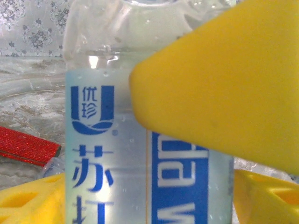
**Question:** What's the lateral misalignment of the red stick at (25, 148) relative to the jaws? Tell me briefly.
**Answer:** Looks like 18.7 cm to the left.

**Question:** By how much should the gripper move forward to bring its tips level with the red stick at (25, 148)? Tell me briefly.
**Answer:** 14.5 cm forward.

